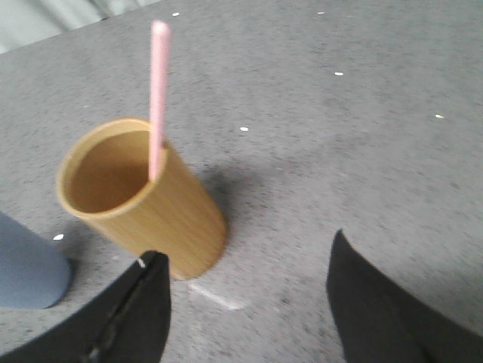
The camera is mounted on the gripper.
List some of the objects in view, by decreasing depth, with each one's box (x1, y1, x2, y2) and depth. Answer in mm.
- blue cup: [0, 212, 71, 309]; 322 mm
- pink stick: [149, 20, 171, 181]; 172 mm

